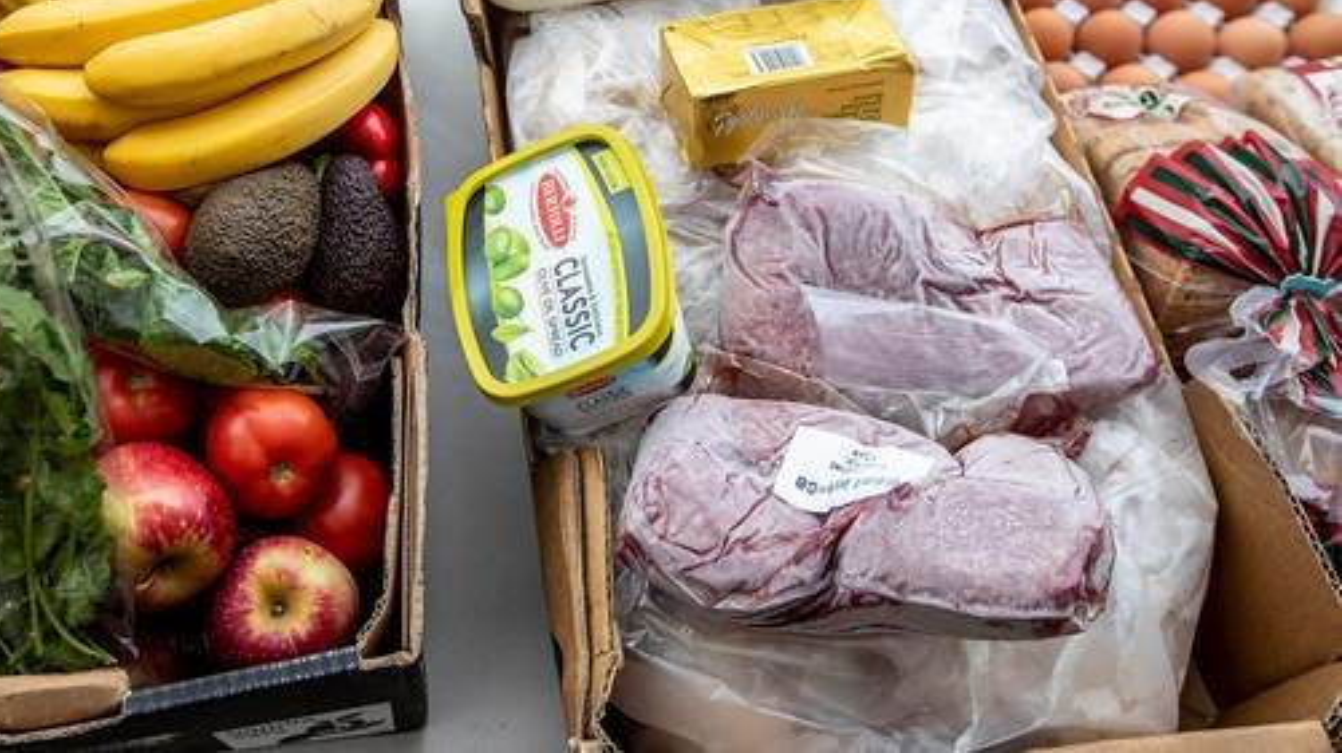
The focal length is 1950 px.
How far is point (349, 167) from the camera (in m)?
0.993
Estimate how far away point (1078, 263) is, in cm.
96.4
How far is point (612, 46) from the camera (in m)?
1.064
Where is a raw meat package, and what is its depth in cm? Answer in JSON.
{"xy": [855, 523], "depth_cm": 85.0}
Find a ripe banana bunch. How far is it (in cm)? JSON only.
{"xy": [202, 65], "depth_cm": 96.2}
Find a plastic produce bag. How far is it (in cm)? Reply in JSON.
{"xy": [129, 261], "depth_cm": 93.1}
